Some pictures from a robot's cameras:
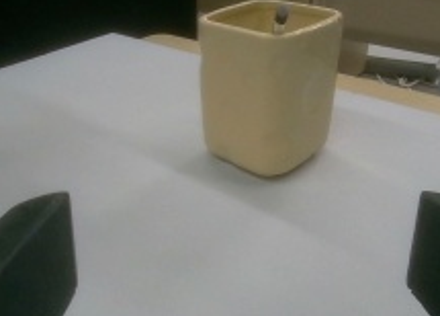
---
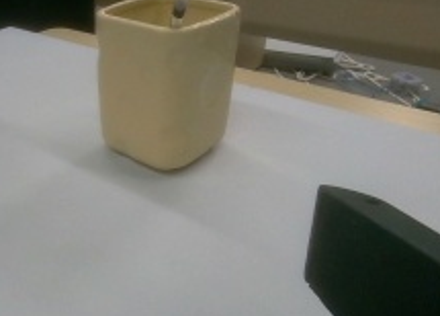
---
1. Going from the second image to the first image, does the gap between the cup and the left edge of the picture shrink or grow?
Grow
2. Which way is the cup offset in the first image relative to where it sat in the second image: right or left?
Right
